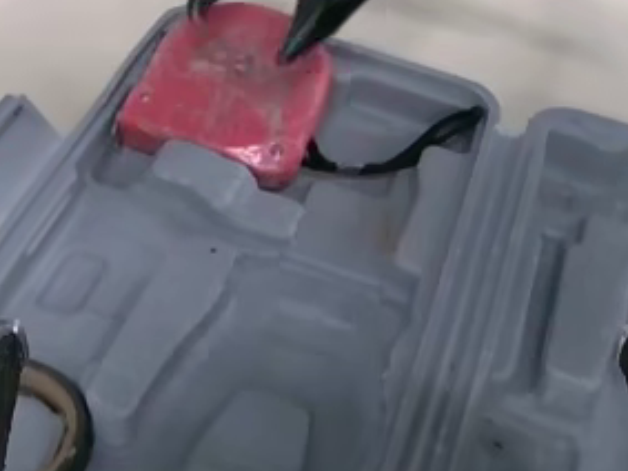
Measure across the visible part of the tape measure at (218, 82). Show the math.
Actual span ≈ 5.8 cm
Edge pixels: (151, 62), (323, 113)
Apparent span = √((323 - 151)² + (113 - 62)²) = 179 px
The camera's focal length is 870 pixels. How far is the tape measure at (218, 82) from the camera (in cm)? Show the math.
Depth = focal length · actual span / apparent span = 870 · 5.8 / 179 = 28.2 cm
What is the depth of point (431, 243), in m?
0.251
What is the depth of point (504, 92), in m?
0.316
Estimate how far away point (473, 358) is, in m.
0.224
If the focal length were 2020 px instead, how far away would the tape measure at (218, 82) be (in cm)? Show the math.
Depth = focal length · actual span / apparent span = 2020 · 5.8 / 179 = 65.5 cm
